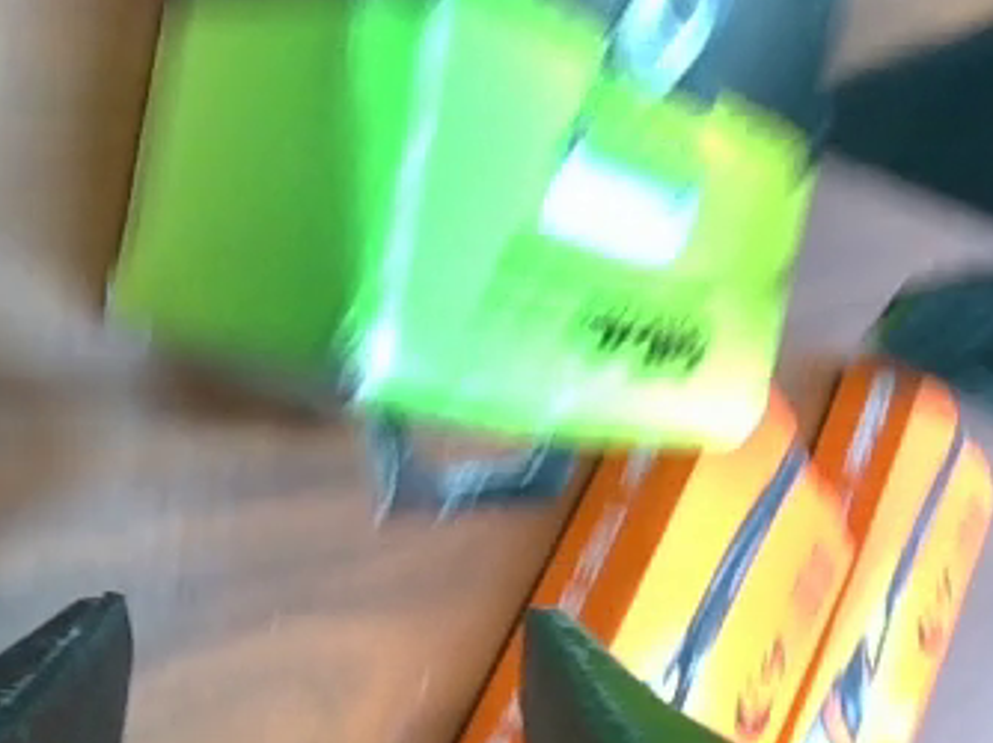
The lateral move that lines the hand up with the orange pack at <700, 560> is 0.079 metres right.
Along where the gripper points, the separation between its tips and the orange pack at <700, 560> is 0.070 metres.
